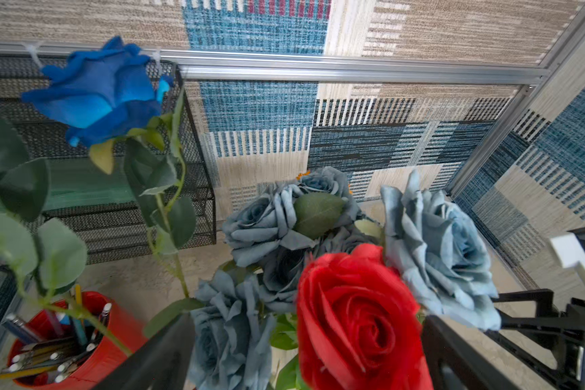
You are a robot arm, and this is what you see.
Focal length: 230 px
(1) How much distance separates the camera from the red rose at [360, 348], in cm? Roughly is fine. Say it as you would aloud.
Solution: ten centimetres
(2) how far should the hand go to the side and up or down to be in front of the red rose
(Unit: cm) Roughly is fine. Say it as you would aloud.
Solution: two centimetres to the right; one centimetre down
